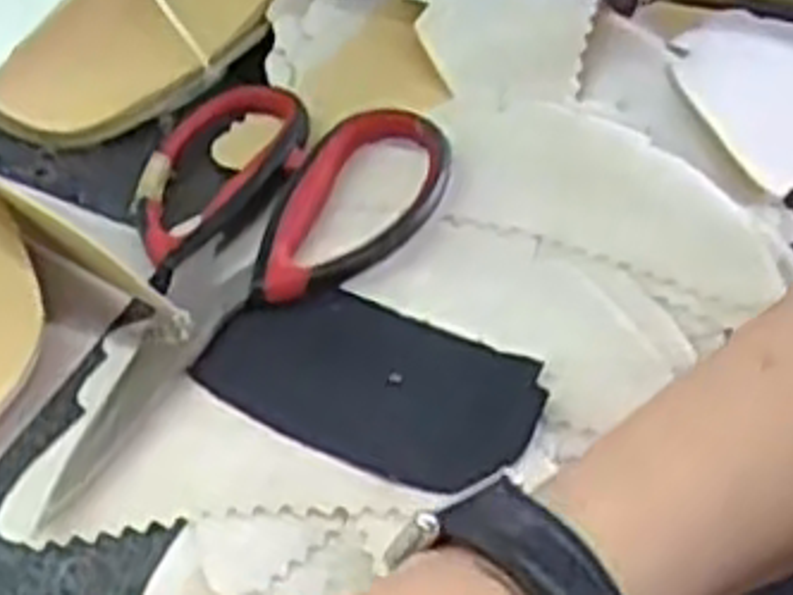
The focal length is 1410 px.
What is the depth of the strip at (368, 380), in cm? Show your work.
Edges: (215, 332), (526, 444)
True size ~ 9.8 cm
Size in pixels = sqrt((526 - 215)**2 + (444 - 332)**2) = 331 px
Distance from the camera = focal length * true size / size in pixels = 1410 * 9.8 / 331 = 41.7 cm
